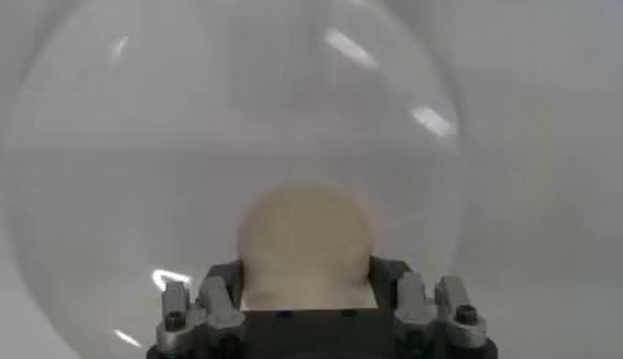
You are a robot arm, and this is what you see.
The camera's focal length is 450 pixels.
point [462, 305] range from camera: 16.5 cm
3D distance between point [94, 184] and the plate near [133, 148]: 3.7 cm
the plate near [133, 148] camera distance: 31.6 cm
point [94, 184] camera distance: 31.0 cm
point [321, 68] depth (from camera): 33.5 cm
nearest pick (point [606, 348], point [60, 300]): point [60, 300]
camera-to-point [133, 217] distance: 31.6 cm
